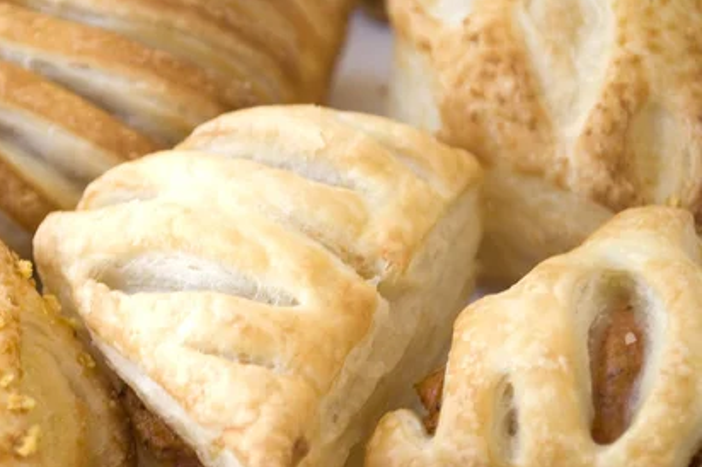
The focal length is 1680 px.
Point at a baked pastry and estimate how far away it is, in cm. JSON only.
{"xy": [270, 288], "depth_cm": 24.8}
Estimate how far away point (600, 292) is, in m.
0.25
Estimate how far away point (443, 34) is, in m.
0.29
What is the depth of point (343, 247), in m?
0.25
